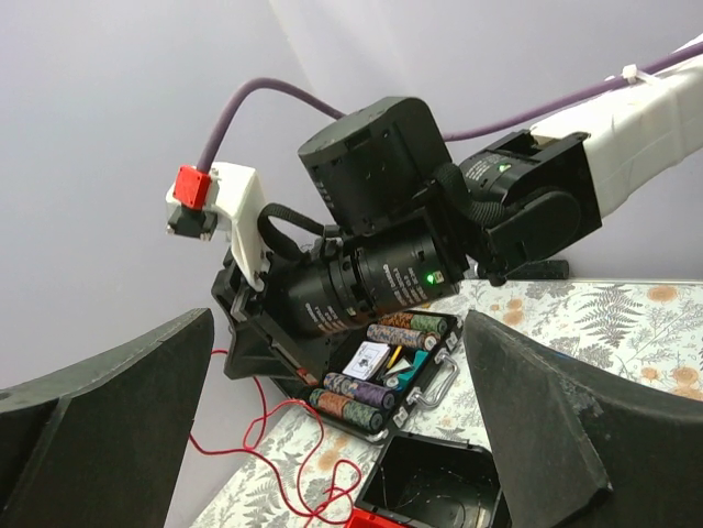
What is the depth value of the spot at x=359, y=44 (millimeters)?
819
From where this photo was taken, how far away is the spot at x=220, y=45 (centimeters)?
81.5
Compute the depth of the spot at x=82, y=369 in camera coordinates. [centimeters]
9.0
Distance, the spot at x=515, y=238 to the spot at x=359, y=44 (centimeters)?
71.9
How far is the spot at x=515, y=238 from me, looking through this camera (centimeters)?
23.2
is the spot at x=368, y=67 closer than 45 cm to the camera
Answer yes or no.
no
